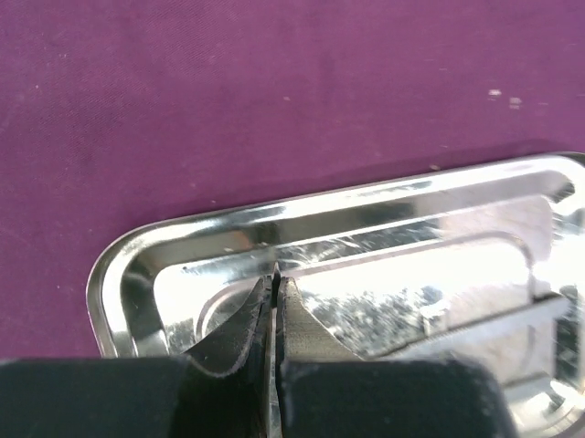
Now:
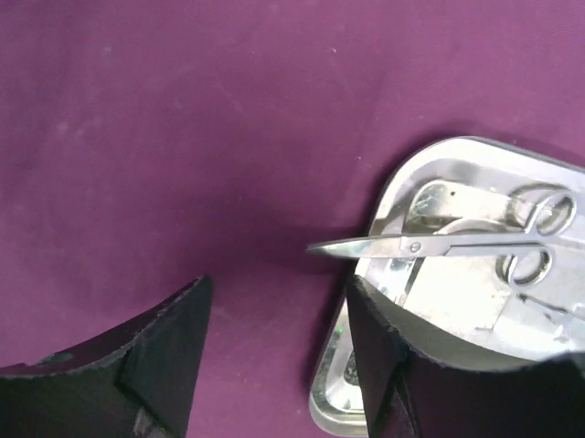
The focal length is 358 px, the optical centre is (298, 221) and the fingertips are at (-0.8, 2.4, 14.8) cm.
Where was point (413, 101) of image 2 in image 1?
[74, 221]
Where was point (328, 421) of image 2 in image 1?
out of view
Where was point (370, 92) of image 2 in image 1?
[36, 232]
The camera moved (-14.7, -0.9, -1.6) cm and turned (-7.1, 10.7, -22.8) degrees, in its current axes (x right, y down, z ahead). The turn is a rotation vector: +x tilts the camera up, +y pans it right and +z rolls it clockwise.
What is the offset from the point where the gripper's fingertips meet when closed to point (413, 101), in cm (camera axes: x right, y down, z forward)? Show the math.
In image 1: (74, 221)
Lens distortion: small
With the camera's turn undone = (74, 221) rotated by (7.1, -10.7, 22.8) degrees = (-7, 56)
Shift in x = -7 - 413 = -420 px
Pixels from centre = -7 - 298 = -305 px
Depth = (focal length × move right - pixels from centre × move ahead) / shift = (358 × (-14.7) - (-305) × (-1.6)) / (-420) = (-5262.6 - 488) / (-420) = -5750.6 / (-420) = 13.7 cm
Right of the camera = (x - centre x) × depth / focal length = (413 - 298) × 13.7 / 358 = 4.4 cm
Down from the camera = (y - centre y) × depth / focal length = (101 - 221) × 13.7 / 358 = -4.6 cm
Offset = (right, down, depth) - fingertips = (4.4, -4.6, 13.7) - (-0.8, 2.4, 14.8) = (5.2, -7.0, -1.1) cm
If I closed now, would that point be between the fingertips? no
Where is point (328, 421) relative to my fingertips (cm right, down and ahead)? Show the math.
In image 1: out of view, so can't triangulate
Estimated depth ≈ 18.8 cm
Right of the camera = (x - centre x) × depth / focal length = (328 - 298) × 18.8 / 358 = 1.6 cm
Down from the camera = (y - centre y) × depth / focal length = (421 - 221) × 18.8 / 358 = 10.5 cm
Offset = (right, down, depth) - fingertips = (1.6, 10.5, 18.8) - (-0.8, 2.4, 14.8) = (2.4, 8.1, 4.0) cm
If I closed now, would that point be between the fingertips? no
